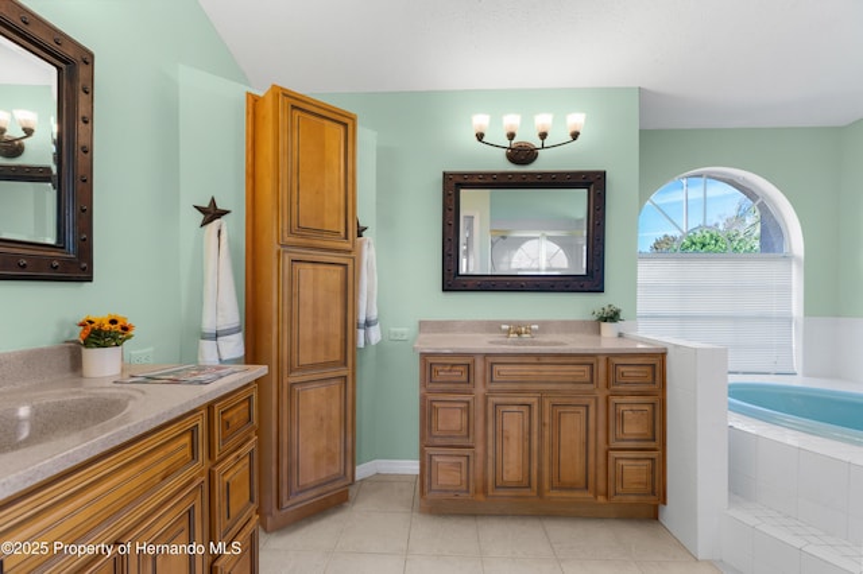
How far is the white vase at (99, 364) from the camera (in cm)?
125.5
